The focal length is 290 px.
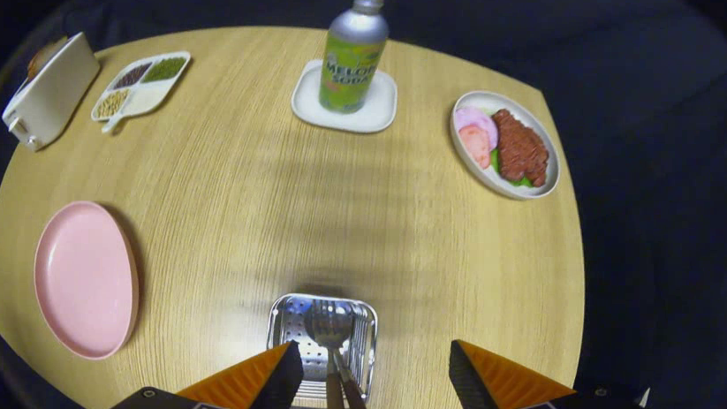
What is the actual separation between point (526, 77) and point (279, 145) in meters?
0.608

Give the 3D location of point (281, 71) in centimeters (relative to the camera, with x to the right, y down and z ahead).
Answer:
(-12.3, -22.8, 37.8)

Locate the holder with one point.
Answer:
(297,330)

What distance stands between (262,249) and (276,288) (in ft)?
0.155

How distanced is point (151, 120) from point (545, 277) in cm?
59.8

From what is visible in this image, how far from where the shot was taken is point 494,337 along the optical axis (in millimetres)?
279

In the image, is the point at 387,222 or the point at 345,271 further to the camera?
the point at 387,222

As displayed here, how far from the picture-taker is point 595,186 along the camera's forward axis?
0.548 metres

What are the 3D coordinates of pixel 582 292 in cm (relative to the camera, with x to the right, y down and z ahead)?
(33.2, 14.4, 32.7)

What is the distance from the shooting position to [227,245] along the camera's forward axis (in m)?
0.274

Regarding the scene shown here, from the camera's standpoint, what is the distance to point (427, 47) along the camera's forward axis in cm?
54.1

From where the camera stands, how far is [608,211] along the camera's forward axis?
0.494 m

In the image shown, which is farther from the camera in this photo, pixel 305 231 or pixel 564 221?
pixel 564 221

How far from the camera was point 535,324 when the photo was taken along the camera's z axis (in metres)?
0.294

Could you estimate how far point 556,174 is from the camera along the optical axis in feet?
1.183

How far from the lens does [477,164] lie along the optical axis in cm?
33.6

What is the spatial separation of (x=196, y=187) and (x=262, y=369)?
10.30 inches

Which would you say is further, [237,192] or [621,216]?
[621,216]
